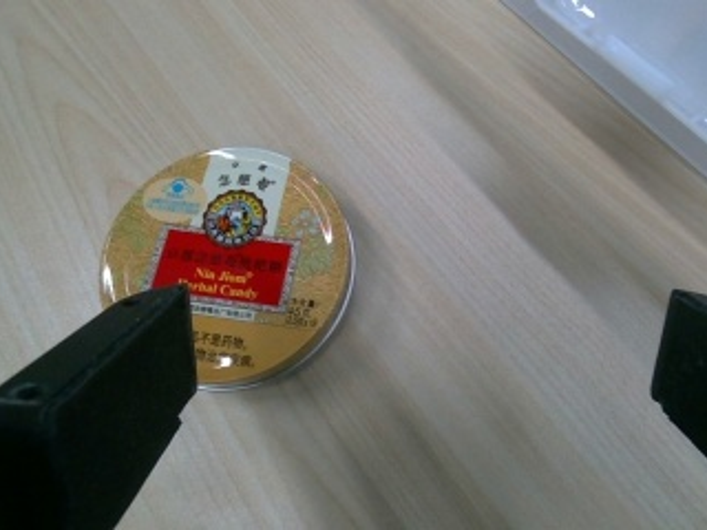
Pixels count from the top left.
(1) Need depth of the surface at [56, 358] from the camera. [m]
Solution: approx. 0.063m
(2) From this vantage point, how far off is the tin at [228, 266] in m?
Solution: approx. 0.132m
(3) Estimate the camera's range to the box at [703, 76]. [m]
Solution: approx. 0.103m
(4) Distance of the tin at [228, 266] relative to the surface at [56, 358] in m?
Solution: approx. 0.070m
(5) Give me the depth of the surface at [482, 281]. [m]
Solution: approx. 0.149m
